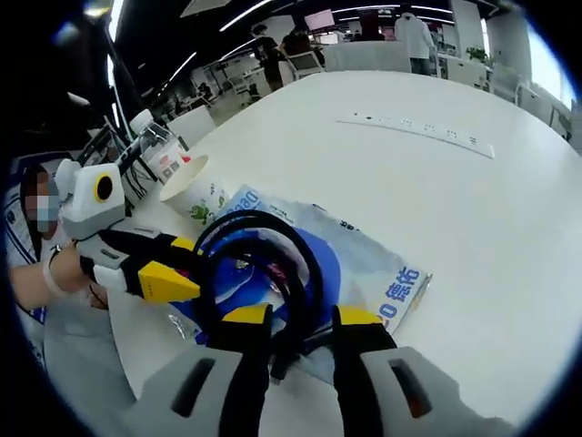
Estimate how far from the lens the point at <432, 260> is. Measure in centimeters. Roughly 13.1 cm
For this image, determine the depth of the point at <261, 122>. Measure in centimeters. Roughly 43.8 cm
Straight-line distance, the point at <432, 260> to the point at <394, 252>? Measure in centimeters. Roughly 3.9 cm
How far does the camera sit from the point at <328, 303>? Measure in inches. Roughly 5.1 in
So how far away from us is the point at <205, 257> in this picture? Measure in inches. Roughly 5.6 in
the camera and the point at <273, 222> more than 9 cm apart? Yes
